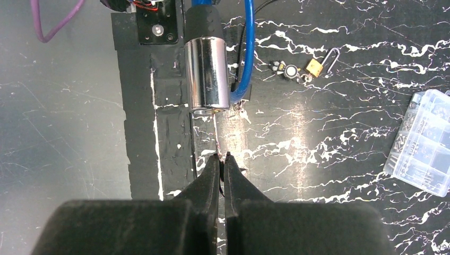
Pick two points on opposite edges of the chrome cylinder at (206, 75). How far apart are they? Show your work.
True span ≈ 2.3 cm
Edges: (186, 77), (227, 74)
Apparent span = √((227 - 186)² + (77 - 74)²) = 41 px
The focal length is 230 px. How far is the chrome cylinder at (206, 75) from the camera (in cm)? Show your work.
Depth = focal length · true span / apparent span = 230 · 2.3 / 41 = 12.9 cm
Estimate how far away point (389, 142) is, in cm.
51.1
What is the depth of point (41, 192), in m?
0.396
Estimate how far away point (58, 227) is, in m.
0.032
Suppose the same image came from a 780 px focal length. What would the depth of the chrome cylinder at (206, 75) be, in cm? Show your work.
Depth = focal length · true span / apparent span = 780 · 2.3 / 41 = 43.8 cm
